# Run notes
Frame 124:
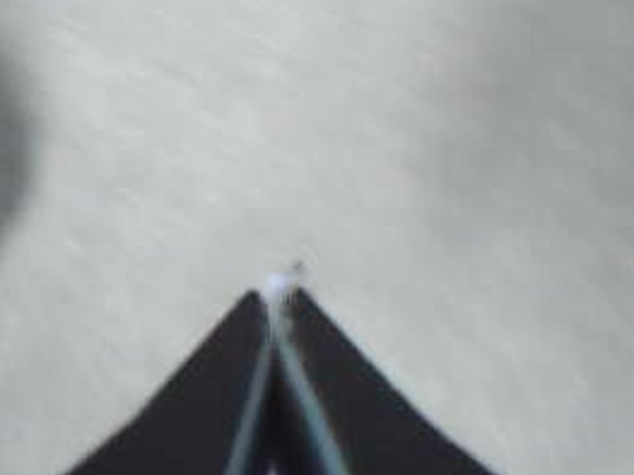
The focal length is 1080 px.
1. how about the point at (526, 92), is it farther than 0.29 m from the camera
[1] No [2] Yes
[2] Yes
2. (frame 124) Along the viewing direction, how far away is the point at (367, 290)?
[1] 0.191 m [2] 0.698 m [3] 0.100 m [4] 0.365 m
[4] 0.365 m
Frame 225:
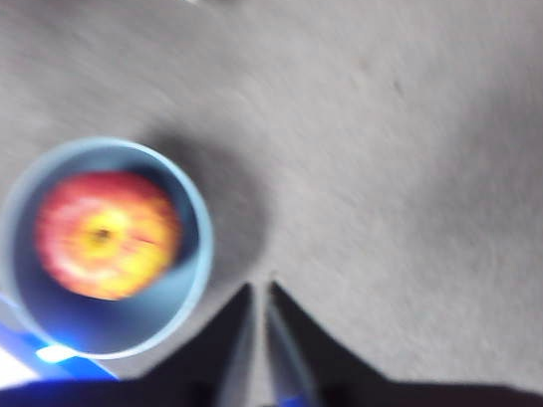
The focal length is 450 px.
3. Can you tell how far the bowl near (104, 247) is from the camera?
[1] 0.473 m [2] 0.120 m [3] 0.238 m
[3] 0.238 m
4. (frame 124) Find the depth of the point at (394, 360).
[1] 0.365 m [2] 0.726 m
[1] 0.365 m
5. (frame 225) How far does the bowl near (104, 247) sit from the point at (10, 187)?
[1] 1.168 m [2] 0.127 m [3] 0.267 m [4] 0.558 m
[2] 0.127 m
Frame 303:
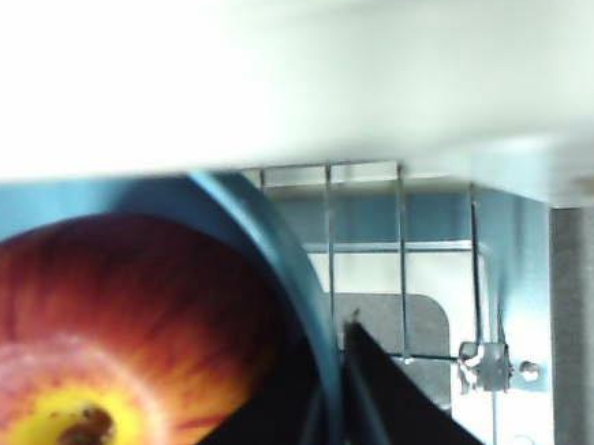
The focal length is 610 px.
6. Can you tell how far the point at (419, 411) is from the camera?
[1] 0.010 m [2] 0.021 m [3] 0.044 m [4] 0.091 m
[4] 0.091 m
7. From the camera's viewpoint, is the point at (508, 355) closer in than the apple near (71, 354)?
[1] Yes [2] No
[2] No
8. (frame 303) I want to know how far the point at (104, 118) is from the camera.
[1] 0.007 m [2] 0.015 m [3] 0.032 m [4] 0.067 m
[4] 0.067 m
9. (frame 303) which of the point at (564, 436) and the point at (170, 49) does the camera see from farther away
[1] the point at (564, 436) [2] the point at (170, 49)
[1] the point at (564, 436)
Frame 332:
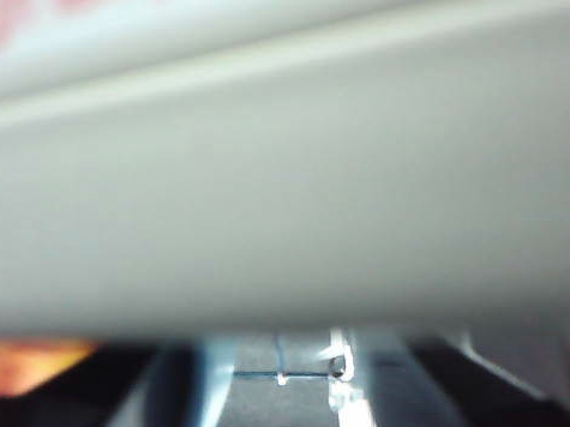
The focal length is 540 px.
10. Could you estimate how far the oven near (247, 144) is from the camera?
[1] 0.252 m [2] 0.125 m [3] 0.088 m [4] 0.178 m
[3] 0.088 m
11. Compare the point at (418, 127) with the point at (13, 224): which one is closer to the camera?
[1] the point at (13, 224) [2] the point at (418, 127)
[2] the point at (418, 127)
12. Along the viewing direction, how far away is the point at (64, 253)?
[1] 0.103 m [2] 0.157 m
[1] 0.103 m
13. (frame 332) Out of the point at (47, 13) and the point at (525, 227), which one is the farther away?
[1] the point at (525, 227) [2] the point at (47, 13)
[2] the point at (47, 13)
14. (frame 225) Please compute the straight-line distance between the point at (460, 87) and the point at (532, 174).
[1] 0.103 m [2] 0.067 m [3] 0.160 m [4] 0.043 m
[2] 0.067 m
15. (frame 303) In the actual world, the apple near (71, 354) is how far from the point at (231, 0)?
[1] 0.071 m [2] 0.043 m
[1] 0.071 m
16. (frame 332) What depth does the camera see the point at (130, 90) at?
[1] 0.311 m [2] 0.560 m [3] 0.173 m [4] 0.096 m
[4] 0.096 m
